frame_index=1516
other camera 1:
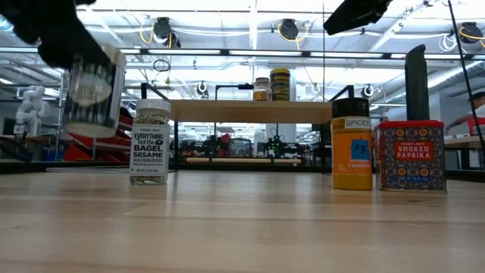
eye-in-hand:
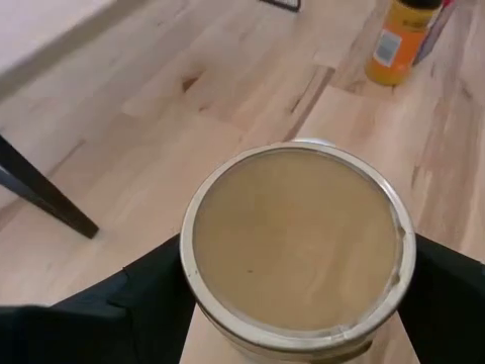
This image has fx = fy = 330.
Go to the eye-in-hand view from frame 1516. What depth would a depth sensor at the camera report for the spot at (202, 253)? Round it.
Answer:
~0.08 m
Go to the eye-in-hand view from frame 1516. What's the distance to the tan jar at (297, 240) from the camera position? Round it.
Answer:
~0.09 m
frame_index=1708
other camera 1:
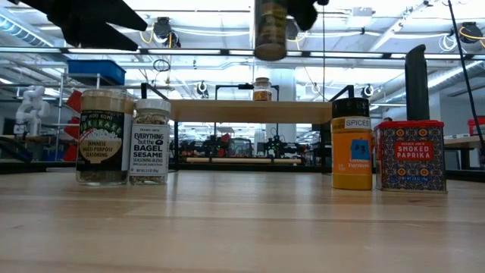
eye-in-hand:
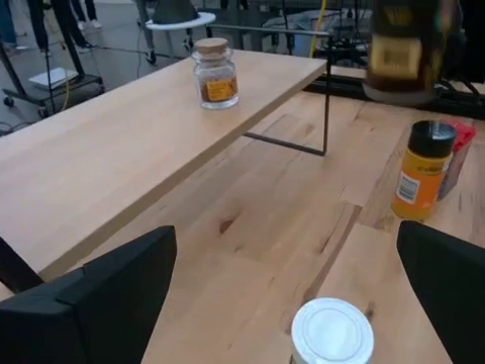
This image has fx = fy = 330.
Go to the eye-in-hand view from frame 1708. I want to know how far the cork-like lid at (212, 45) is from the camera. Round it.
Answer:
~0.30 m
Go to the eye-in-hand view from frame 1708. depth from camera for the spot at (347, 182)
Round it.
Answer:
~0.45 m
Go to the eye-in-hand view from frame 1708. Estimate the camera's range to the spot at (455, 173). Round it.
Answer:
~0.40 m
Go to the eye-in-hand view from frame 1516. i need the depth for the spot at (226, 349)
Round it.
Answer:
~0.22 m
